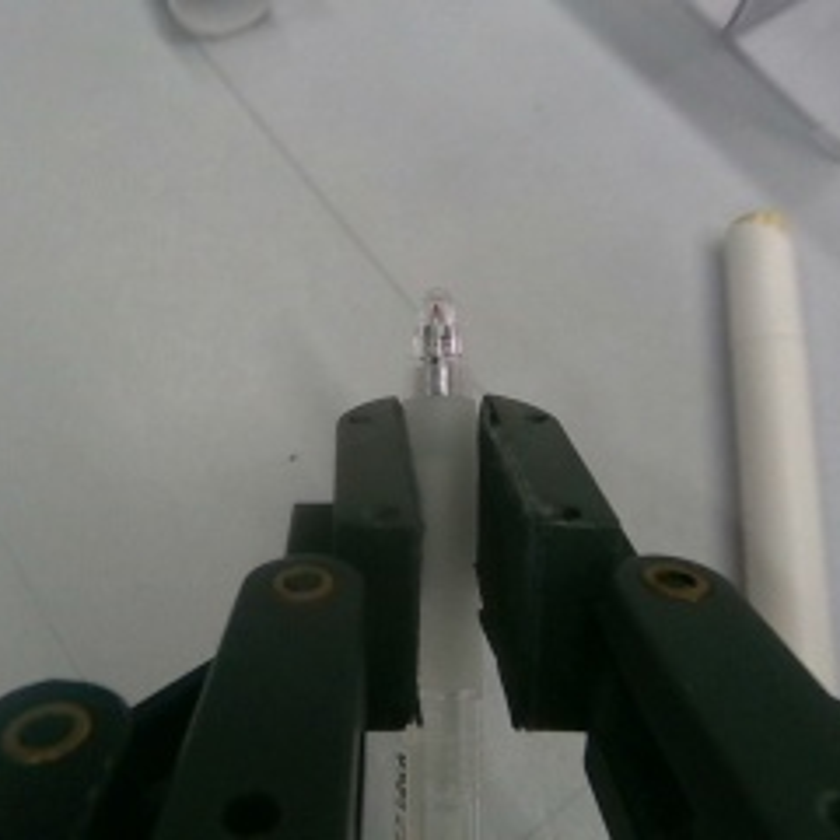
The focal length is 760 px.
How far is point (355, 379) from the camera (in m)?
0.15
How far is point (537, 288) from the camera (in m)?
0.16
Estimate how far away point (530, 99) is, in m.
0.17
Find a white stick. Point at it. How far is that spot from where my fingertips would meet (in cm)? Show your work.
Where the fingertips would meet: pixel (433, 463), depth ≈ 11.2 cm
White stick: pixel (775, 442), depth ≈ 14.2 cm
Forward = object depth - fingertip depth = 14.2 - 11.2 = 3.0 cm
Right of the fingertips ≈ 6.6 cm
Down from the fingertips ≈ -0.2 cm
Straight-line distance = √(forward² + right² + down²) = √(3.0² + 6.6² + (-0.2)²) = 7.3 cm
